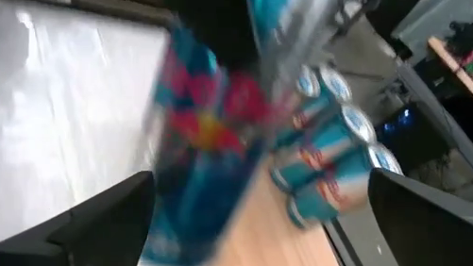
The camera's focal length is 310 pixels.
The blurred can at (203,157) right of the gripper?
no

